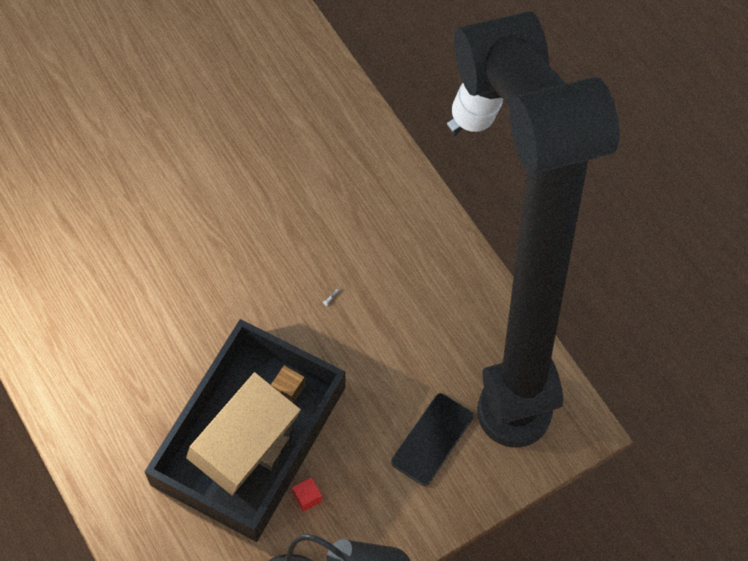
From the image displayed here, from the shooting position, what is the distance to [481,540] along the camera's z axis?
9.661 feet

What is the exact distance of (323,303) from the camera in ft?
7.55

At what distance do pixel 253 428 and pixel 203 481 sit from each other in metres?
0.16

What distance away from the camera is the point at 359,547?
5.548 ft

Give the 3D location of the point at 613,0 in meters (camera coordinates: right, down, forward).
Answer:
(0.653, -0.764, 3.603)

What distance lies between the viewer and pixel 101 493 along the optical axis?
84.46 inches

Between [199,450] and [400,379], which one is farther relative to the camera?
[400,379]

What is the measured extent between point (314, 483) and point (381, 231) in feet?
1.62

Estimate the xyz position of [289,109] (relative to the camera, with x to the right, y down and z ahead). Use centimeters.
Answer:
(-15.8, -32.1, 247.4)

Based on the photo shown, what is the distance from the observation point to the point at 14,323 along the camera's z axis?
2.27m

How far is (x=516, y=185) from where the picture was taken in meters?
3.34

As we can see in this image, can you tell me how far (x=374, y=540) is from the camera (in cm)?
212.2

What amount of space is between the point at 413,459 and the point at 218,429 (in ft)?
1.09

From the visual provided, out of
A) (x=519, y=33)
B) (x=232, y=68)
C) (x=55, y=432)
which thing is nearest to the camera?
(x=519, y=33)

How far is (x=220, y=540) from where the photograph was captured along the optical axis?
211.6cm

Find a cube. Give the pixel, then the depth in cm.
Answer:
(307, 494), 211.6 cm

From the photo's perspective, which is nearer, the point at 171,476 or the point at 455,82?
the point at 171,476

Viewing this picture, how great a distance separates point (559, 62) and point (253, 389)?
1.75 meters
